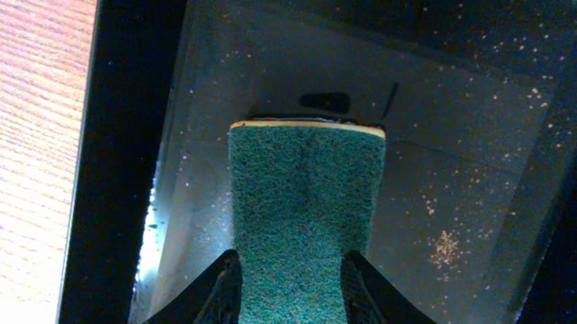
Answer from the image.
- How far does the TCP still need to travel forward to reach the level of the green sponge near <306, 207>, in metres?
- 0.011 m
